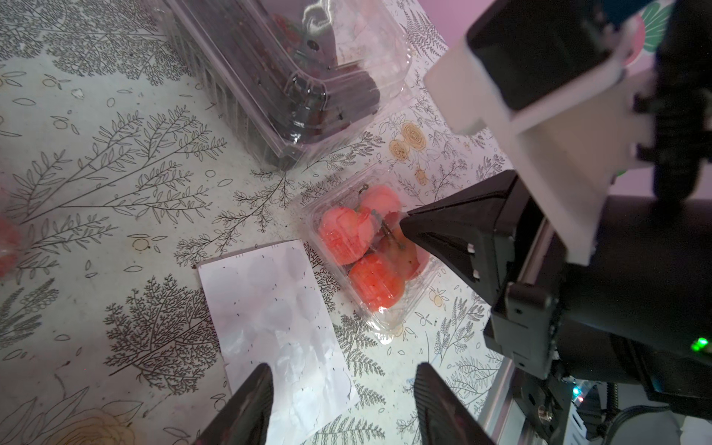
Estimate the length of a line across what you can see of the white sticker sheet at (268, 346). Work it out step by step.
Physical size ≈ 7.2 cm
Edges: (224, 363), (332, 324)
Apparent size = √((332 − 224)² + (363 − 324)²) = 115 px
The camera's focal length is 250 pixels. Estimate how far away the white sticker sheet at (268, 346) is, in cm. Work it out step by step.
Distance from the camera = focal length × physical size ÷ apparent size = 250 × 7.2 ÷ 115 = 15.7 cm
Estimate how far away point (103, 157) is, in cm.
15.2
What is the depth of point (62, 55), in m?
0.159
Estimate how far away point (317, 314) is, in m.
0.180
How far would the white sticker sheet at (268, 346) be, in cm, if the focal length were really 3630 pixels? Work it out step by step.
Distance from the camera = focal length × physical size ÷ apparent size = 3630 × 7.2 ÷ 115 = 227.3 cm
